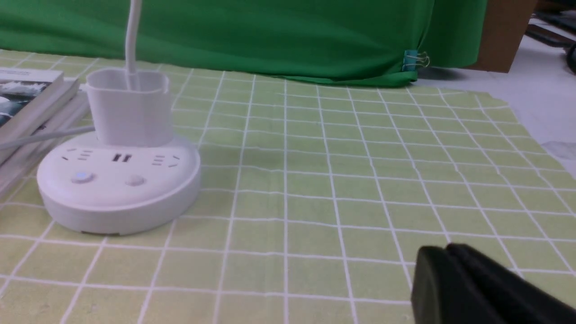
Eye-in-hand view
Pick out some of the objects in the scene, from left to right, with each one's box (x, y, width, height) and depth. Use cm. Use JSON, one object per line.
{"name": "green cloth", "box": [0, 0, 486, 87], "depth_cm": 63.7}
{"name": "book", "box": [0, 68, 79, 96], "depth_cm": 42.5}
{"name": "book", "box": [0, 91, 89, 108], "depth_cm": 40.0}
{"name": "white round plastic device", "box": [37, 132, 163, 103], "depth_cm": 33.1}
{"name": "white plastic cup", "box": [86, 68, 88, 79], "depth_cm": 36.8}
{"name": "brown box", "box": [467, 0, 71, 73], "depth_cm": 72.1}

